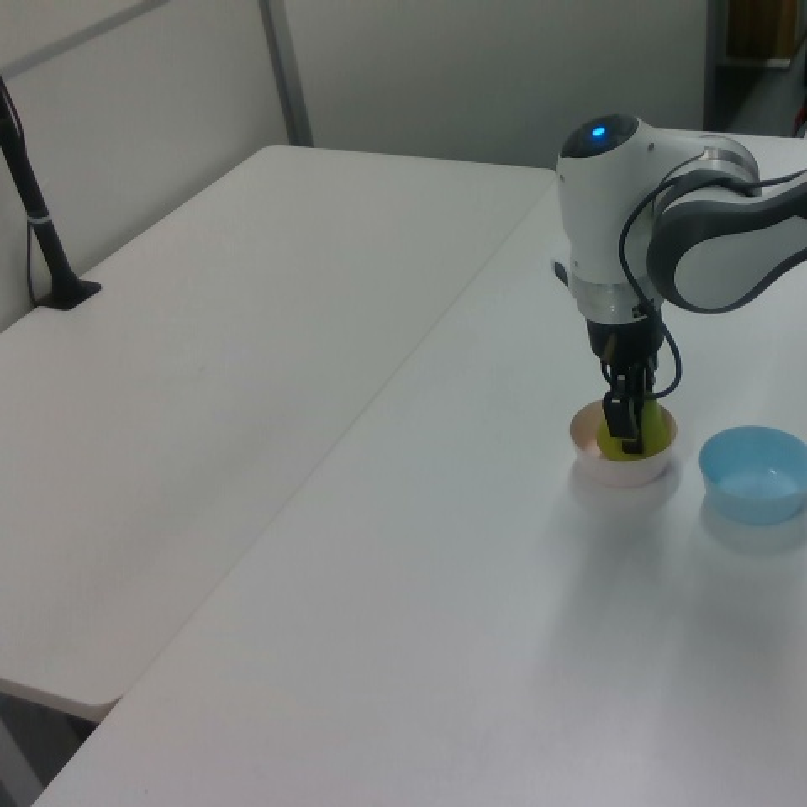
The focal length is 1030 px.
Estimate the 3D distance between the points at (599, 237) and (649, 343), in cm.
13.8
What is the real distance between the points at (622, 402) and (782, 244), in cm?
25.1
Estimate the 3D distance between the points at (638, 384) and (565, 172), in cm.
24.7
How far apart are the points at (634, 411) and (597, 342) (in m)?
0.090
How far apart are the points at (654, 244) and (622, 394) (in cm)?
21.3
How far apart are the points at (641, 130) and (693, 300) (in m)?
0.155
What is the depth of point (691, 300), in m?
0.828
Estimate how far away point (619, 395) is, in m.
0.998
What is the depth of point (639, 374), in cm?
102.2
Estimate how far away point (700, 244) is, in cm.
79.9
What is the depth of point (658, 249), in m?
0.824
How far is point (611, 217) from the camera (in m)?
0.879
